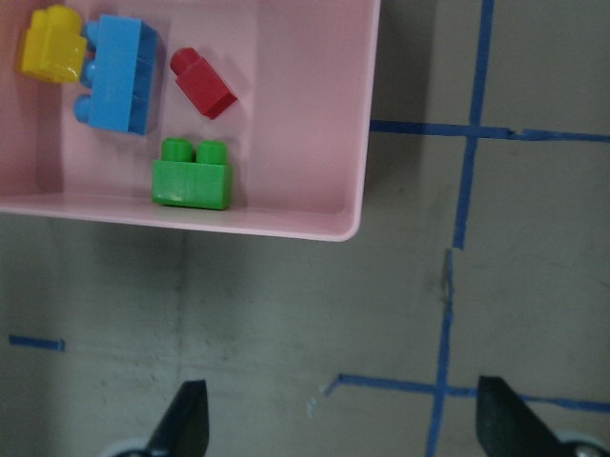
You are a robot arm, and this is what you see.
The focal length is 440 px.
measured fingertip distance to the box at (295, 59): 31.2 cm
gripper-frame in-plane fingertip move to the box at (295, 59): 2.2 cm left, 18.1 cm up
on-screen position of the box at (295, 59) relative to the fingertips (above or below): above
